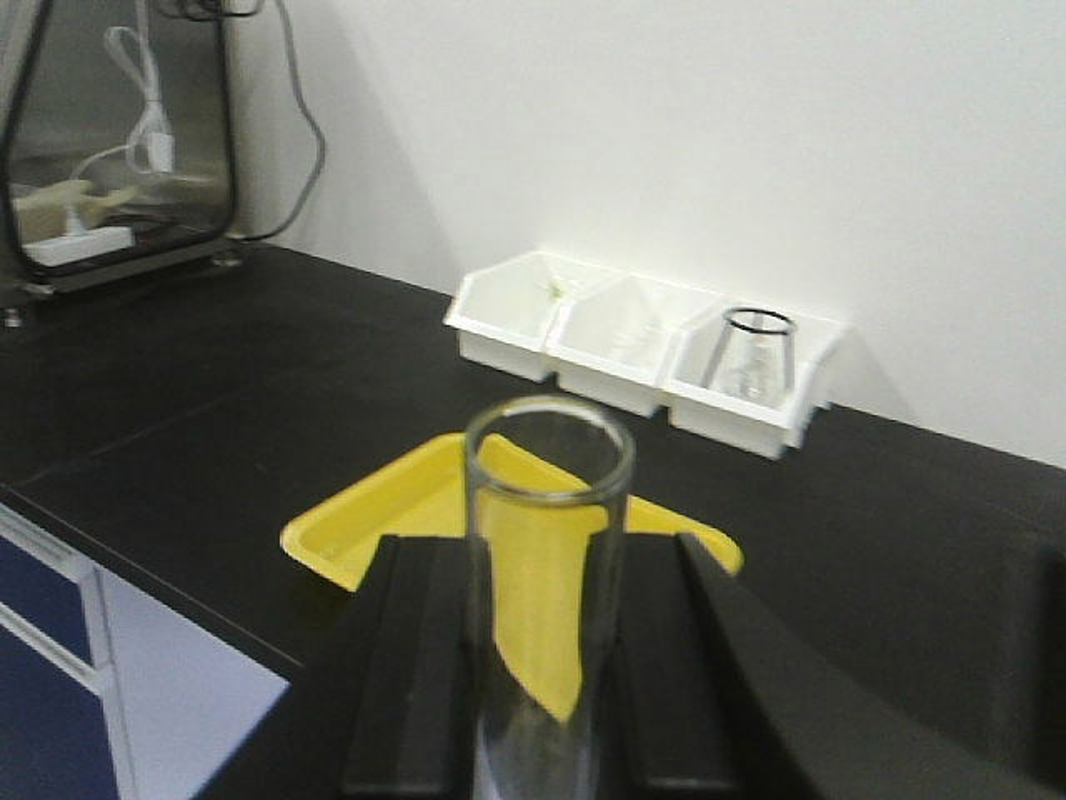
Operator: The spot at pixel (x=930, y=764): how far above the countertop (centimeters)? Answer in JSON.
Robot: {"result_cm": 39.9}
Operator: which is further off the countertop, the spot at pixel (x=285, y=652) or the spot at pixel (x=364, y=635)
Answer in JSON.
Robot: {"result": "spot at pixel (x=364, y=635)"}
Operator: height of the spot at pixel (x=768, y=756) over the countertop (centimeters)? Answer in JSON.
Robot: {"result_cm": 39.5}
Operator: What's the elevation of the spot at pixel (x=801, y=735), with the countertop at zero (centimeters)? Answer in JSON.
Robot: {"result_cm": 39.7}
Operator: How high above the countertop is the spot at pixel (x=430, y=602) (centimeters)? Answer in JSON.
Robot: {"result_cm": 38.6}
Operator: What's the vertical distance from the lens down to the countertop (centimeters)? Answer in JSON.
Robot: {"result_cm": 45.4}
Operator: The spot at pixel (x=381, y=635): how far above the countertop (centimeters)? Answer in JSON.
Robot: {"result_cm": 38.6}
